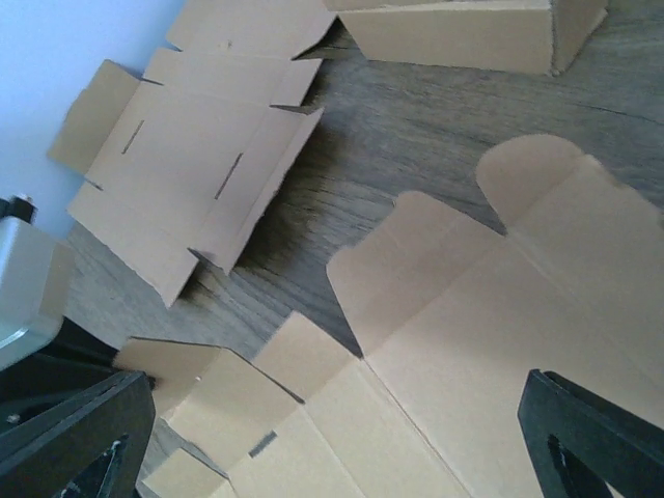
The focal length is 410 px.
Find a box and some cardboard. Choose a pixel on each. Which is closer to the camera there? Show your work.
Box: at (501, 35), depth ≈ 28.2 cm
Cardboard: at (185, 150), depth ≈ 51.4 cm
Compare the depths: 28.2 < 51.4
Answer: box
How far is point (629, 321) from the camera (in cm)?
21.4
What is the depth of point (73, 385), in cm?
17.9
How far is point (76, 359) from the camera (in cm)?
19.2
